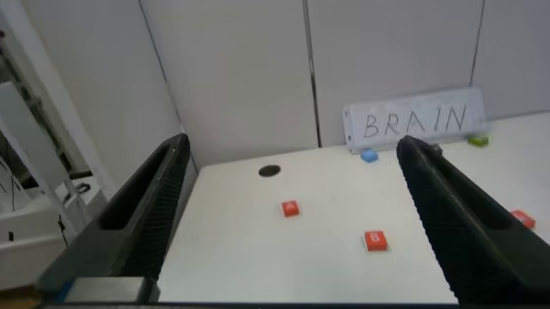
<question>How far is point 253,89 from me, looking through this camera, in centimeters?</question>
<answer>72.0cm</answer>
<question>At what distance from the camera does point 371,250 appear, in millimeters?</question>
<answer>453mm</answer>
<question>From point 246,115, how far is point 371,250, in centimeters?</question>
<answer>46.2cm</answer>
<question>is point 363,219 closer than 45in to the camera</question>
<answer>yep</answer>
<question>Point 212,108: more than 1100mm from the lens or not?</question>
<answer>nope</answer>
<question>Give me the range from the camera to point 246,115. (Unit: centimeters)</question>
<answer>75.5cm</answer>
